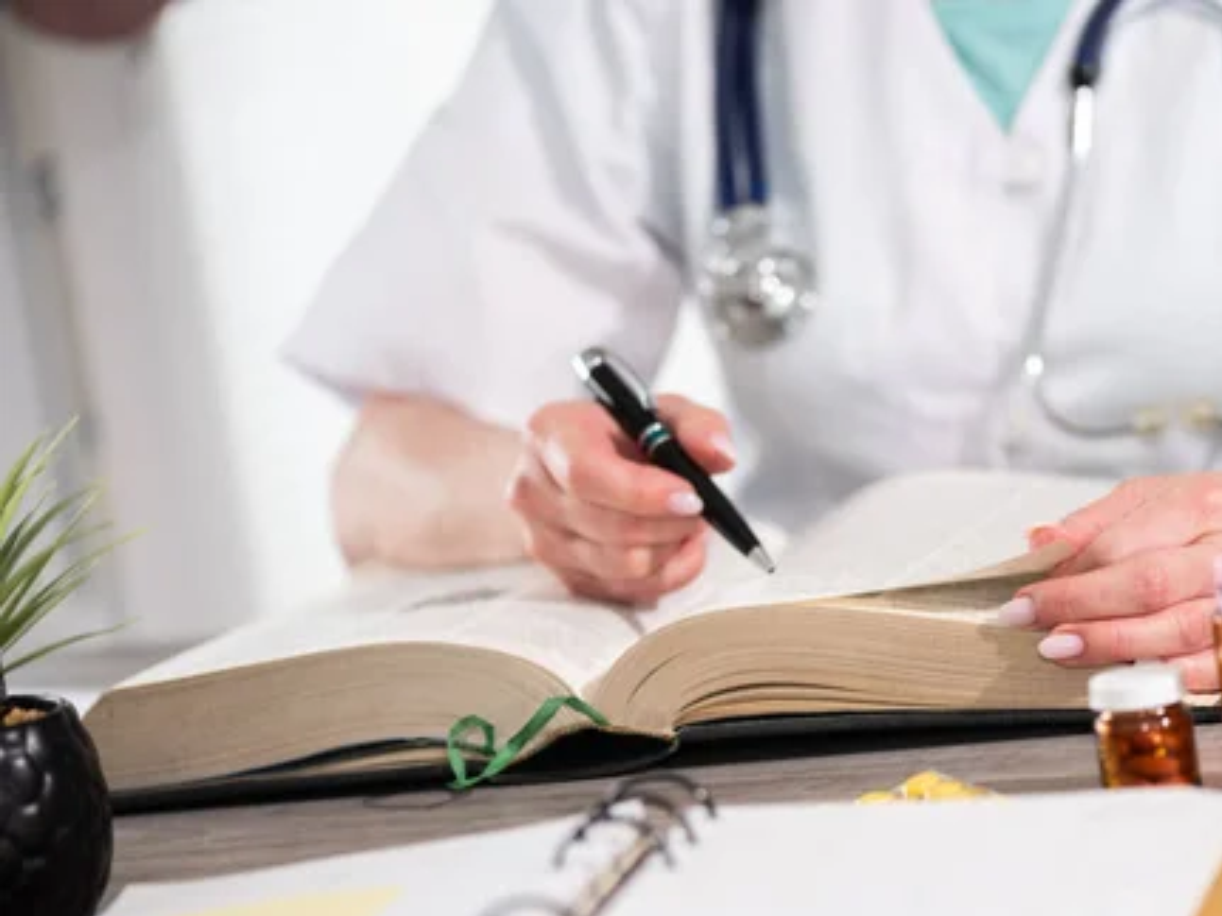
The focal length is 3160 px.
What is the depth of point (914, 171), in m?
1.533
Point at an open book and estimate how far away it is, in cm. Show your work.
Location: (633, 670)
Endpoints: (97, 730), (1101, 492)
Size in pixels = sqrt((1101 - 97)**2 + (730 - 492)**2) = 1032 px
True size ~ 37.4 cm
Depth = focal length * true size / size in pixels = 3160 * 37.4 / 1032 = 114.5 cm
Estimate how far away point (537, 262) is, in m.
1.612
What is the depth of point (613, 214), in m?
1.611
